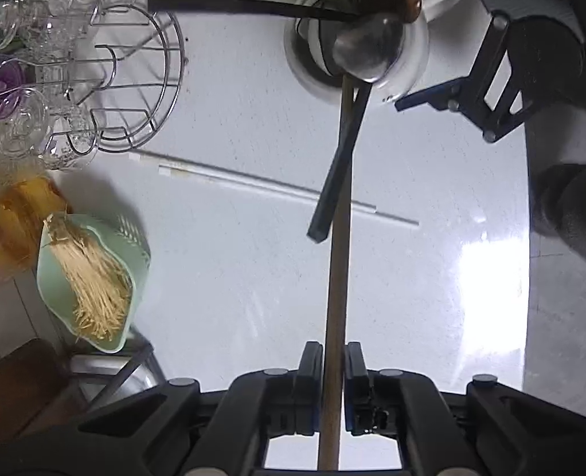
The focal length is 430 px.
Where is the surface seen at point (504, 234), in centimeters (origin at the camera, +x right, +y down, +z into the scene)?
(17.8, -0.4, 33.4)

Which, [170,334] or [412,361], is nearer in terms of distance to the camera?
[412,361]

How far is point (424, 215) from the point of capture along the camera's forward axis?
349mm

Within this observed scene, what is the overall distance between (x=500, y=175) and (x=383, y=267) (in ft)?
0.43

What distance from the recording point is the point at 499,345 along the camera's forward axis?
369 mm

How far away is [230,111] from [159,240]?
0.516 ft

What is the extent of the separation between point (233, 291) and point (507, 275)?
264 mm

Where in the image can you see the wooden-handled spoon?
(337, 260)

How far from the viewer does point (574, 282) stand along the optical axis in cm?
112.1

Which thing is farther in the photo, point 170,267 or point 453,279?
point 170,267

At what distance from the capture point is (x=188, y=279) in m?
0.44

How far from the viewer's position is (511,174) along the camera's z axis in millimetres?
316

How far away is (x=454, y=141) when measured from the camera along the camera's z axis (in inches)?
12.64

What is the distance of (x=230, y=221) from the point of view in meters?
0.41

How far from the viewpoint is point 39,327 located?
0.51m

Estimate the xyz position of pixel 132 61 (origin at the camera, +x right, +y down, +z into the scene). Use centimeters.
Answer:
(-15.9, -17.2, 37.5)

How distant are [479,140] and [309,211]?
0.16 m
